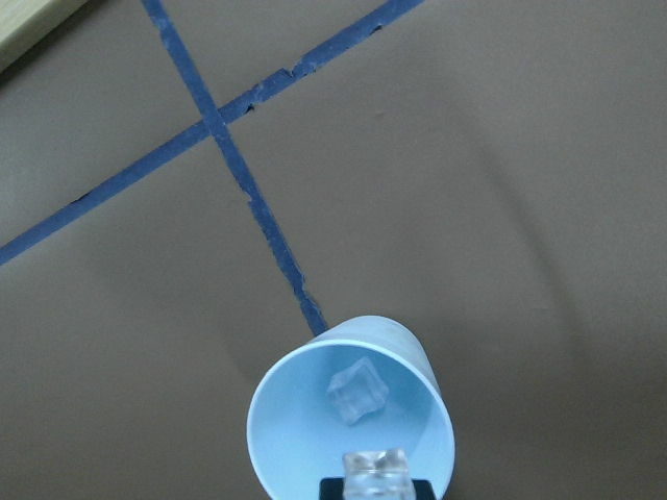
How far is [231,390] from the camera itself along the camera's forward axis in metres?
0.273

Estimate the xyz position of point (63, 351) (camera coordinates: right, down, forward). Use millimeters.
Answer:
(-167, 63, 295)

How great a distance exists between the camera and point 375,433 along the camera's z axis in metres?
0.237

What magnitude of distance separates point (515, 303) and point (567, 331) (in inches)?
1.07

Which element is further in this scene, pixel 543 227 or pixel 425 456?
pixel 543 227

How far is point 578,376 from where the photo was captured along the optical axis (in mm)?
232

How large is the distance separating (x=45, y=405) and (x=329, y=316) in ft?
0.642

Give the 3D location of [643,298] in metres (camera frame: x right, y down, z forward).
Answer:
(0.143, 0.023, 0.223)

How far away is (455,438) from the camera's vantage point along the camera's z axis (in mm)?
249

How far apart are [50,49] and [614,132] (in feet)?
0.990

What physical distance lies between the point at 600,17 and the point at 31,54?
0.989 ft

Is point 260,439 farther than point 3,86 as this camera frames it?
No

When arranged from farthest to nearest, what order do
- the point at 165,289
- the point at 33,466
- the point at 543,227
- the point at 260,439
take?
the point at 33,466, the point at 165,289, the point at 543,227, the point at 260,439

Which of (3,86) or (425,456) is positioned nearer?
(425,456)

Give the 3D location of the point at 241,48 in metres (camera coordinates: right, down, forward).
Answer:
(-0.049, -0.105, 0.251)

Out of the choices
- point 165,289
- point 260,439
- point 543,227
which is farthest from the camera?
point 165,289

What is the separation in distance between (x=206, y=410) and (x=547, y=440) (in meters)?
0.184

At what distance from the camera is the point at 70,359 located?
295 mm

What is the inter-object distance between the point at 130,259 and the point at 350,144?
0.470ft

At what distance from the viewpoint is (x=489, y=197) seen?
0.764 feet

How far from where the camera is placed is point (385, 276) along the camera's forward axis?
0.248m

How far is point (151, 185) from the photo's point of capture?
0.888ft

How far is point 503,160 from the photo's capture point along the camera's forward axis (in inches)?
9.04
